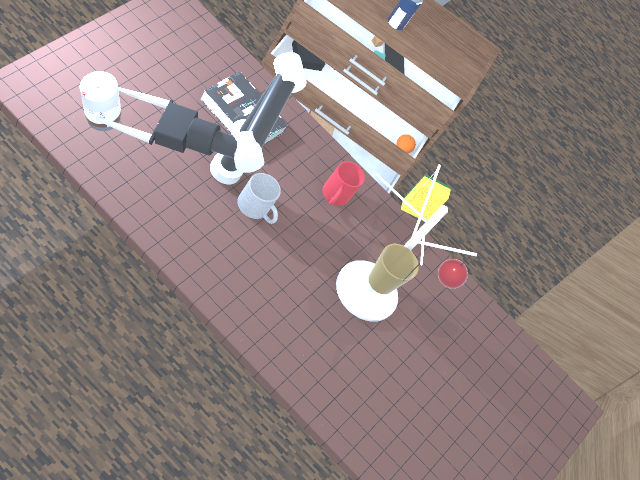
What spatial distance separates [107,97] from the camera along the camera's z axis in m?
2.262

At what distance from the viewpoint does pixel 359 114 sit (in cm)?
387.6

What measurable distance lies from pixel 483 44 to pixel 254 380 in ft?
4.486

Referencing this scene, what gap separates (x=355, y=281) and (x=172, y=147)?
1.924 ft

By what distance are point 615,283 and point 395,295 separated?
692 millimetres

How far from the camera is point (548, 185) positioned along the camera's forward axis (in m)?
4.444

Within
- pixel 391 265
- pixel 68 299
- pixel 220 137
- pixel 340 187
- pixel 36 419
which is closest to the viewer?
pixel 220 137

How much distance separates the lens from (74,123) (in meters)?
2.555

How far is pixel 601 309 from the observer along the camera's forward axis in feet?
10.134

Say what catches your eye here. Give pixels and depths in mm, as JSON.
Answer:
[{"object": "ball", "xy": [452, 273], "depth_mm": 2487}, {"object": "cup", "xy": [393, 269], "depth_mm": 2507}]

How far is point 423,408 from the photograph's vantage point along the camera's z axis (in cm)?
255.2

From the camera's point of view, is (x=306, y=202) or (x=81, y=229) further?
(x=81, y=229)

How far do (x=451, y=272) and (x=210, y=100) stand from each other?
2.384 ft

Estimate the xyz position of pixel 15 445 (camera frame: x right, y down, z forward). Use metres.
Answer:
(-0.827, 0.558, 3.065)

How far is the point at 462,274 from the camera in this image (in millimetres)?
2493

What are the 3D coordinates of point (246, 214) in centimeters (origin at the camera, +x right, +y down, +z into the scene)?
(-17.1, -5.9, 261.8)

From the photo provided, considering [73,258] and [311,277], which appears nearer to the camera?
[311,277]

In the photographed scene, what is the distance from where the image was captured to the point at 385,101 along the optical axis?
377.8 cm
